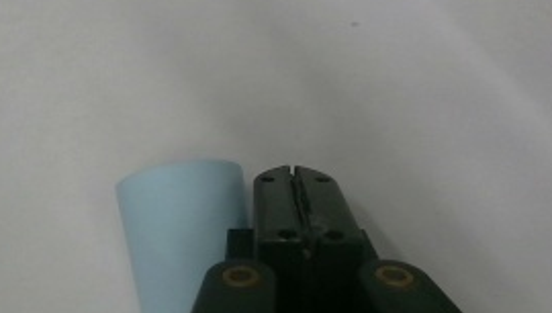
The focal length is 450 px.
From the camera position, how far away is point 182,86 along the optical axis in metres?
0.133

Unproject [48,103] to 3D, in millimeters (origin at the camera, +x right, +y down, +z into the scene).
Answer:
(-67, -16, 128)

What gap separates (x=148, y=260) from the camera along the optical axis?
0.093 meters

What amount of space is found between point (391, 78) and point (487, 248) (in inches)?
2.21

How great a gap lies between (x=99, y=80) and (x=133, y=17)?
0.023 m

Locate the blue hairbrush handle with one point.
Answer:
(180, 234)

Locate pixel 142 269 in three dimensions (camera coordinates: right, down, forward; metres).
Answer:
(-0.029, 0.024, 0.094)

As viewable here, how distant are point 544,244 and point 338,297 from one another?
0.276 feet

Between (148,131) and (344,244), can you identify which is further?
(148,131)

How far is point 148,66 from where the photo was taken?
134 mm

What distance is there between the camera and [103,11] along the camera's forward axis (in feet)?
0.452

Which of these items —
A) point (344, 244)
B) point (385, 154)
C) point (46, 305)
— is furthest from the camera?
point (385, 154)

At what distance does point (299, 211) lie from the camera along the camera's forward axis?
0.277 feet

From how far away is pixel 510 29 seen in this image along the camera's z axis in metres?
0.147

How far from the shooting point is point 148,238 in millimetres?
104

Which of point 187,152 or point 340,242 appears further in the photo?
point 187,152

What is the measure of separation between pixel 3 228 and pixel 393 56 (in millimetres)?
124

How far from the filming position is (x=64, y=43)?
13.3 centimetres
